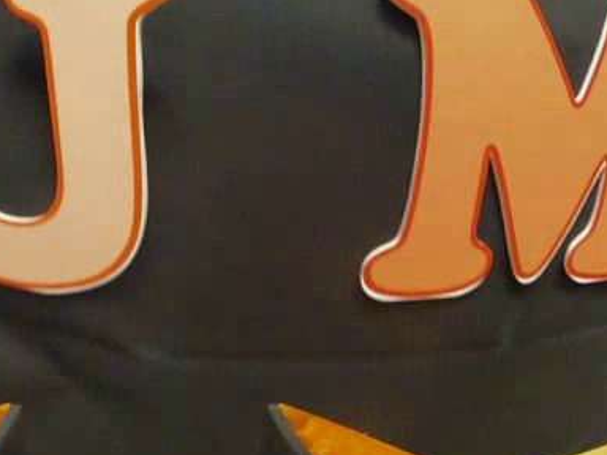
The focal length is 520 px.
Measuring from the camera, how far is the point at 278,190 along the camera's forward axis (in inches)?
16.13

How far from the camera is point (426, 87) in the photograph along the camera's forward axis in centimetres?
39.4

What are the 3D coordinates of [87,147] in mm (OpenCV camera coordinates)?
(-171, -72, 372)

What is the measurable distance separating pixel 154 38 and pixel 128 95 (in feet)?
0.19

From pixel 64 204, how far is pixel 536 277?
457mm

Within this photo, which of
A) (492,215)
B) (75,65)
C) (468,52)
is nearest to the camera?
(75,65)

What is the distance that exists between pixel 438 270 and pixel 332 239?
0.11 metres

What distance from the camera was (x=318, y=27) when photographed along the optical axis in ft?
1.24

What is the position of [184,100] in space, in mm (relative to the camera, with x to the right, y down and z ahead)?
(-91, -113, 376)

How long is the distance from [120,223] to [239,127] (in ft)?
0.44

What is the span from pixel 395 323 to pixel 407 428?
0.564ft

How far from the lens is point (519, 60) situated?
1.312ft

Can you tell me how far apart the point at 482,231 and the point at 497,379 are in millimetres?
216

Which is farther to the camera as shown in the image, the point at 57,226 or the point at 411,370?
the point at 411,370

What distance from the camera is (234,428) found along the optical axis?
491 mm

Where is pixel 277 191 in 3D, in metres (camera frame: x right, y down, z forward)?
(-0.021, -0.032, 0.410)

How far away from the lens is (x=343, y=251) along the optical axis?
43.5cm

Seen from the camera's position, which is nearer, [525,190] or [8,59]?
[8,59]

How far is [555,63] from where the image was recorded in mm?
408

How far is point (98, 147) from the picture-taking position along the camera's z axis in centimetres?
37.3

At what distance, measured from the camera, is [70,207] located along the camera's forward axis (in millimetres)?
391

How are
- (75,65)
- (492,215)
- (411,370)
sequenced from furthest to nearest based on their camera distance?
(411,370)
(492,215)
(75,65)

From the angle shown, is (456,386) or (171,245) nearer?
(171,245)
